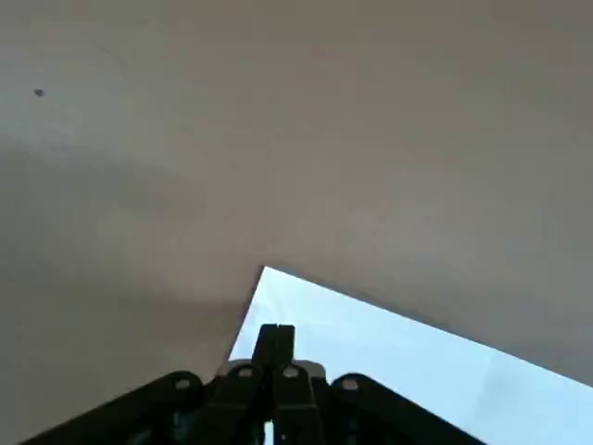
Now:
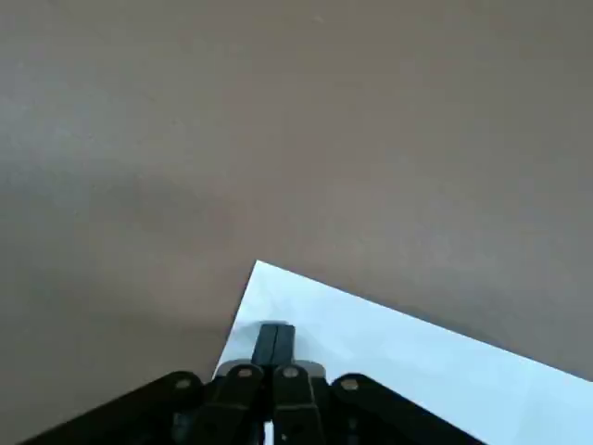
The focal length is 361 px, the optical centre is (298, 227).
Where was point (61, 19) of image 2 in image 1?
[104, 58]
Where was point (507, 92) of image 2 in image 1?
[482, 123]
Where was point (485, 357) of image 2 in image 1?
[457, 347]
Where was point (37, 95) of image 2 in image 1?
[83, 122]
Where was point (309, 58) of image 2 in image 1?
[315, 93]
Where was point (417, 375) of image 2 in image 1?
[399, 362]
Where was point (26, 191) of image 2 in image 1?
[74, 205]
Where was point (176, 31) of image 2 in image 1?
[201, 67]
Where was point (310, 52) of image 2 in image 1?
[316, 87]
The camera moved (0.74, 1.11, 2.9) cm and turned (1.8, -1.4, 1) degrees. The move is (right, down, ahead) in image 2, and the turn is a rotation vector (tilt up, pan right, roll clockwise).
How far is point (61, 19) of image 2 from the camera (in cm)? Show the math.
In image 1: (104, 58)
Lens distortion: small
With the camera's turn undone = (104, 58) rotated by (-1.8, 1.4, -1) degrees = (115, 77)
Parallax in y = 77 - 19 = 58 px
Pixels from centre = 77 - 227 = -150 px
Depth = (focal length × move down - pixels from centre × move ahead) / parallax = (361 × 1.11 - (-150) × 2.9) / 58 = (400.71 - (-435)) / 58 = 835.71 / 58 = 14.4 cm
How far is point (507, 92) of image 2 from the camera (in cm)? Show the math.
In image 1: (482, 123)
Lens distortion: small
With the camera's turn undone = (482, 123) rotated by (-1.8, 1.4, -1) degrees = (490, 131)
Parallax in y = 131 - 92 = 39 px
Pixels from centre = 131 - 227 = -96 px
Depth = (focal length × move down - pixels from centre × move ahead) / parallax = (361 × 1.11 - (-96) × 2.9) / 39 = (400.71 - (-278.4)) / 39 = 679.11 / 39 = 17.4 cm
